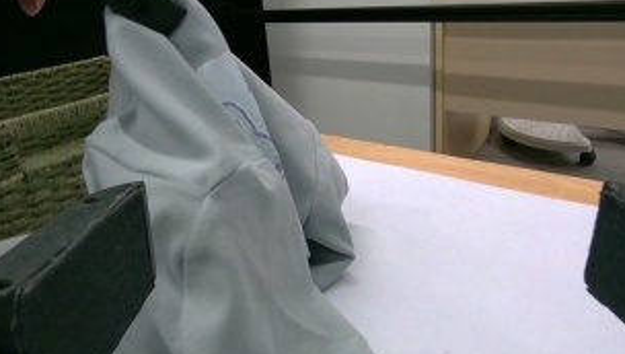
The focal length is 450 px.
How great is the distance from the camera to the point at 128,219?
0.277 feet

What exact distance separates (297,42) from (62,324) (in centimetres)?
178.1

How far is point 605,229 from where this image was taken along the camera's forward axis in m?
0.084

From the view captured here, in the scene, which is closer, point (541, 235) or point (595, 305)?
point (595, 305)

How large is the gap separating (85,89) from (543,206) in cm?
63.0

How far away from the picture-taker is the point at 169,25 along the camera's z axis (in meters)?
0.225

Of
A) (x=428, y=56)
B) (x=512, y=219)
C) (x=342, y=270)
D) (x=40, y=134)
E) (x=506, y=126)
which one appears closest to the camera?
(x=342, y=270)

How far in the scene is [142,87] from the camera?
20.8 centimetres

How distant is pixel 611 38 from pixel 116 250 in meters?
1.442

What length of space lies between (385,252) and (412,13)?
954mm

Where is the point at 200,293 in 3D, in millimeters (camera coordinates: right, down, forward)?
(-46, 48, 187)

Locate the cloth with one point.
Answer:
[221,229]

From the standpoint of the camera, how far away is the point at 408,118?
63.64 inches

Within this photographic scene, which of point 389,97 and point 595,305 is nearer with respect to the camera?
point 595,305

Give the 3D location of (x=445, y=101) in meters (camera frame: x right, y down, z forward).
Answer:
(0.468, -0.264, 1.551)

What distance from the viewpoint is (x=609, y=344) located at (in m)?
0.254

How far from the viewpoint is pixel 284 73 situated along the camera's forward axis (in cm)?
185.8

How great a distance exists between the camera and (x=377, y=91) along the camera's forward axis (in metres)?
1.642
